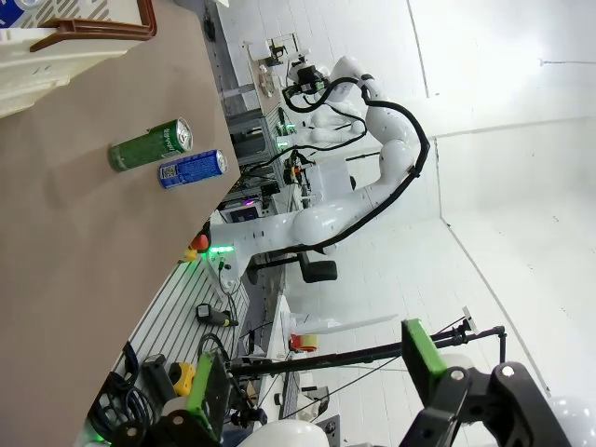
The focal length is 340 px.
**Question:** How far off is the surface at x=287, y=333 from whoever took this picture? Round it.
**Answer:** 137 cm

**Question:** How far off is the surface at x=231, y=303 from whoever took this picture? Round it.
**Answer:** 114 cm

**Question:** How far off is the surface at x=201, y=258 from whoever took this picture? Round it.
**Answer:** 103 cm

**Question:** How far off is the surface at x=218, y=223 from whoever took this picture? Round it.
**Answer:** 108 cm

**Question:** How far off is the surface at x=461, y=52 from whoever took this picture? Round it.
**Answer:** 355 cm

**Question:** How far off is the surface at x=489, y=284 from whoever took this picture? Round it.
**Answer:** 324 cm

